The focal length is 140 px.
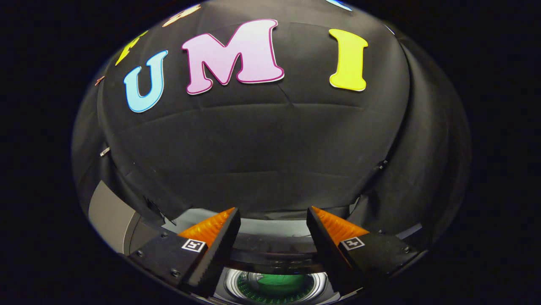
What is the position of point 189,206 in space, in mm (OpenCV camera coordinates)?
(-660, 468, 829)

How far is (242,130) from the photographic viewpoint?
1.600 ft

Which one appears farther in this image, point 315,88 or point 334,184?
point 334,184

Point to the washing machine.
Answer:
(274, 258)

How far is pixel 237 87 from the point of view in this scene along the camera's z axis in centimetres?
39.0

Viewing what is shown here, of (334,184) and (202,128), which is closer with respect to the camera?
(202,128)

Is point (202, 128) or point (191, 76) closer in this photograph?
point (191, 76)

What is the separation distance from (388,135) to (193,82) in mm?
895

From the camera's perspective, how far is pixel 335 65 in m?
0.34

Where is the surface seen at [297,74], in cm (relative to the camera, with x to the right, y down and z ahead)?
(7.5, -29.9, 36.9)

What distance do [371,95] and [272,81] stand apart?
0.40m

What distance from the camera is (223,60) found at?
1.057ft

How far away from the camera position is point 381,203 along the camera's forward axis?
571 millimetres

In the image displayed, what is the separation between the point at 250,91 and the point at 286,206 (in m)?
0.74

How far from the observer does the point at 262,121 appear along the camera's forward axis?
0.47 meters

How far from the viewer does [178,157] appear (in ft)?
1.81

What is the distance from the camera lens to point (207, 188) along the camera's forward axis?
681mm

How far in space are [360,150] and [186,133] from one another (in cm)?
78.6
